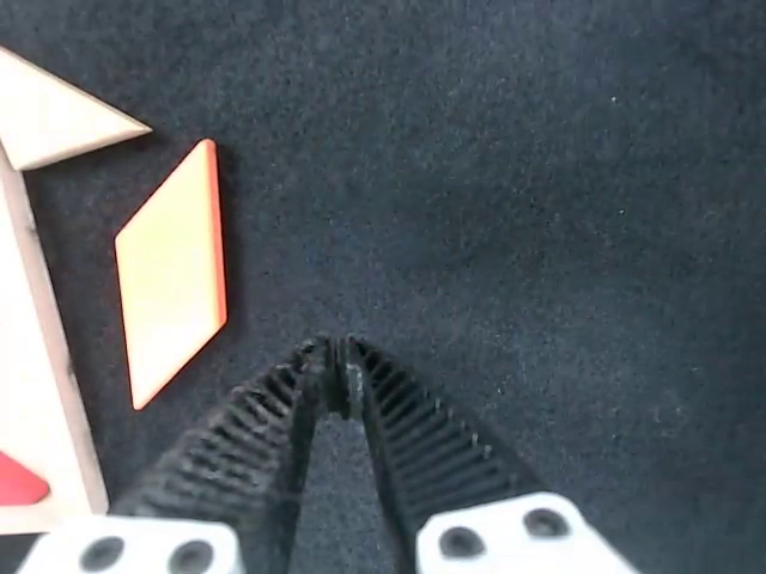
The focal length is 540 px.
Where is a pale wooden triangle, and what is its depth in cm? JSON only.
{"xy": [54, 114], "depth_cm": 13.5}
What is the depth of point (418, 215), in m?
0.146
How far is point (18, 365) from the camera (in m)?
0.155
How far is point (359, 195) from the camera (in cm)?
14.5
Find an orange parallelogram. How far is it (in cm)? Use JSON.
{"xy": [174, 269], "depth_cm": 14.3}
